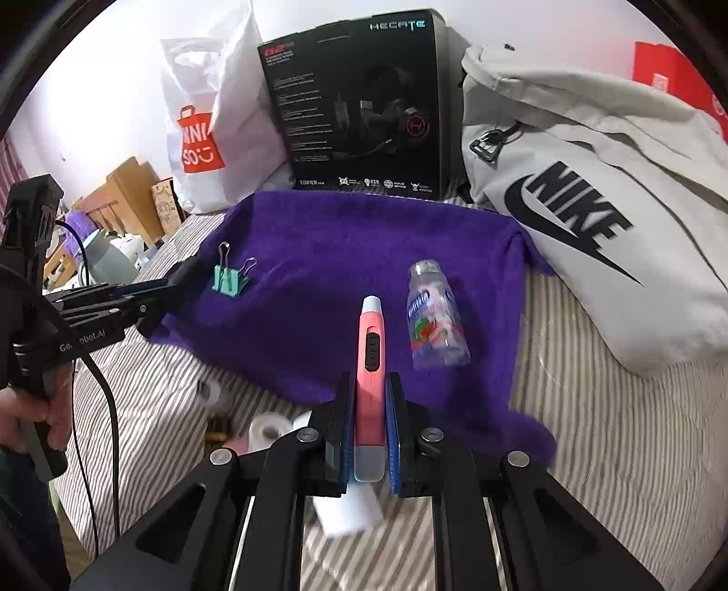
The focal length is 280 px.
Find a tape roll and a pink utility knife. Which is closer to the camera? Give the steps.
Tape roll: at (269, 428), depth ≈ 15.3 cm
Pink utility knife: at (370, 446), depth ≈ 9.8 cm
Compare the depths: 9.8 < 15.3
Closer: pink utility knife
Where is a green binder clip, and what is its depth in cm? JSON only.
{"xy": [228, 282], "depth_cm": 26.1}
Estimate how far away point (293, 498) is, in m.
0.051
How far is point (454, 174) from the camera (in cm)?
32.2
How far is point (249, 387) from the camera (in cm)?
20.8
